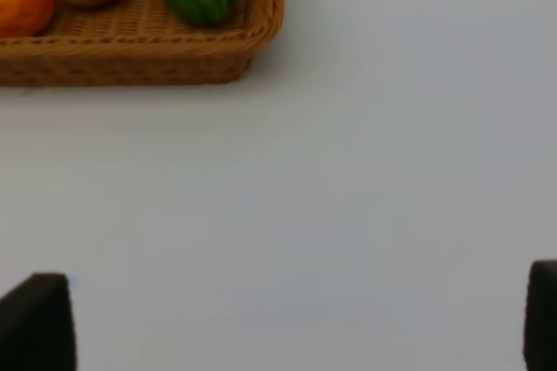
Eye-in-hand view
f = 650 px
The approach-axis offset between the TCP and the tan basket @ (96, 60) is 394 millimeters.
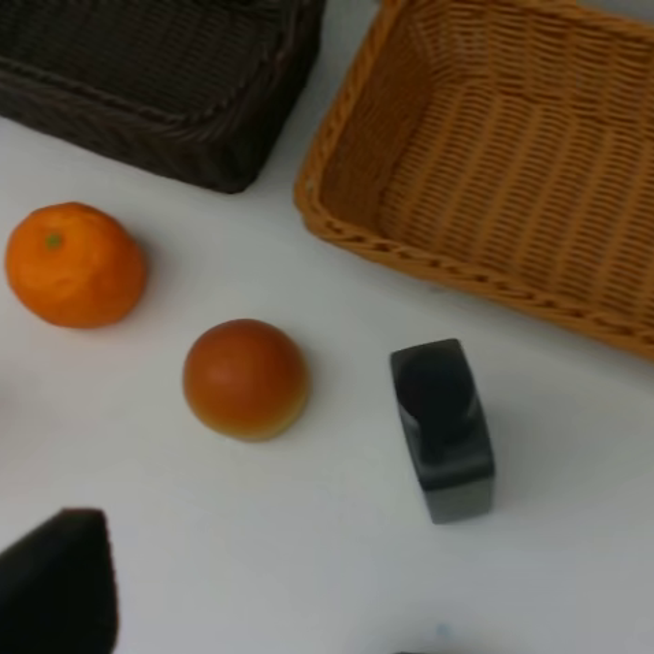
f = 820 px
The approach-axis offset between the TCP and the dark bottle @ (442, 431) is 190 millimeters.
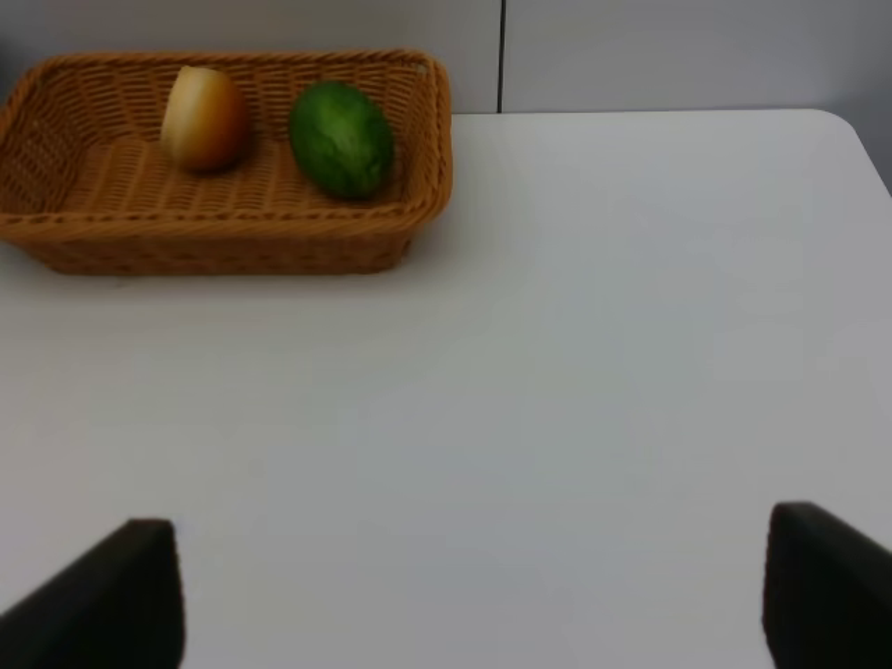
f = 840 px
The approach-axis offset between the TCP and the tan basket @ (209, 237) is 377 millimeters.
